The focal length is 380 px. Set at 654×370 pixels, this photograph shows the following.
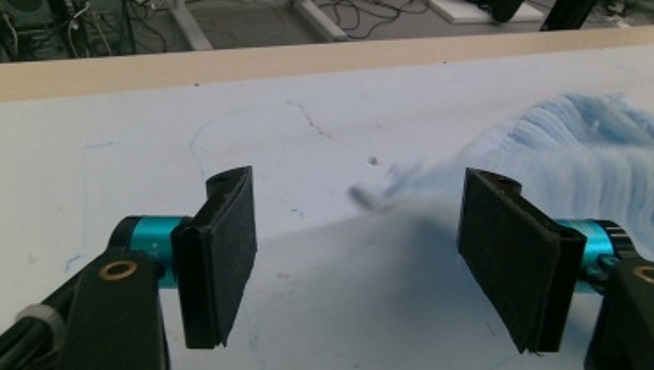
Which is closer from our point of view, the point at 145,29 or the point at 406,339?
the point at 406,339

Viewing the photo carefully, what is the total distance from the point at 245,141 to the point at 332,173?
0.052 m

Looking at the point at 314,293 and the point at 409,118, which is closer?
the point at 314,293

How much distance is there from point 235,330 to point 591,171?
0.204 metres

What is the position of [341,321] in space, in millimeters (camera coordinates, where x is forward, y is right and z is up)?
(151, 5, -54)

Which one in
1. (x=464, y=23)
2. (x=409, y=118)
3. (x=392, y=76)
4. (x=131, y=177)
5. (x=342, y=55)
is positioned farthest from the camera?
(x=464, y=23)

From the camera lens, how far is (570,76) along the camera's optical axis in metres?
0.338

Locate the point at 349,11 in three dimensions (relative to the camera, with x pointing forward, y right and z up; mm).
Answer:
(1950, 117, 894)

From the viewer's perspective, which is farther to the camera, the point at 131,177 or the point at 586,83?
the point at 586,83

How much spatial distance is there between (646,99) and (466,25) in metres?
1.946

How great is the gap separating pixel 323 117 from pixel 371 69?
0.077 m

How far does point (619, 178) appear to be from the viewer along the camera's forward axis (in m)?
0.210

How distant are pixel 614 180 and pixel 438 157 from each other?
0.094 metres

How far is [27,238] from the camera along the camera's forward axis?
0.506 ft

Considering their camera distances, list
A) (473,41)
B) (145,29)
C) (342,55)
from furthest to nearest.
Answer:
(145,29) > (473,41) > (342,55)

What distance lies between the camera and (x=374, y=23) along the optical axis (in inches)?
74.55

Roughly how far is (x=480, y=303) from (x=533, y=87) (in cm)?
22.2

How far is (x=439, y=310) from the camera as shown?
16.1 cm

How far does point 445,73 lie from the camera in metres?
0.306

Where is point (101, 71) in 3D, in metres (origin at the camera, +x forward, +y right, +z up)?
(0.262, -0.158, 0.080)

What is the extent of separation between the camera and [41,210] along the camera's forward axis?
164 millimetres

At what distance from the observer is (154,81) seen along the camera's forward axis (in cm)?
25.4

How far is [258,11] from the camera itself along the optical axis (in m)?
1.786
